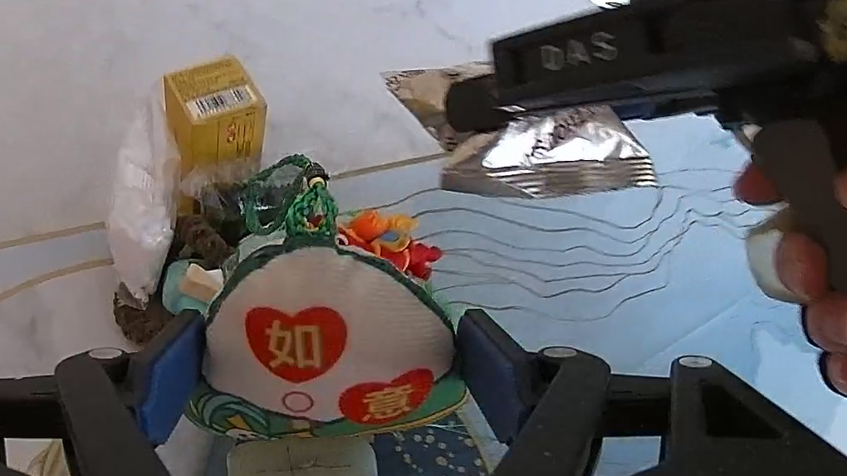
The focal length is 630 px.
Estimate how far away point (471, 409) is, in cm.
23.3
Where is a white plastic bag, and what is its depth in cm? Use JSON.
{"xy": [143, 201], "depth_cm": 22.6}
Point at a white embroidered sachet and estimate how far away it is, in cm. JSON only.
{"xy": [330, 309], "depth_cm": 12.6}
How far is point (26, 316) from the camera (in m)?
0.228
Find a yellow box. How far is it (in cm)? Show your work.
Location: (215, 118)
Edge pixels: (166, 122), (266, 105)
Apparent size = √((266 - 166)² + (122 - 105)²) = 101 px
Physical size ≈ 3.9 cm
Distance = focal length · physical size / apparent size = 630 · 3.9 / 101 = 24.3 cm
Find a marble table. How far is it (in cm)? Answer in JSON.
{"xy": [6, 35], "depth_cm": 34.6}
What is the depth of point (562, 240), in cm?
30.3
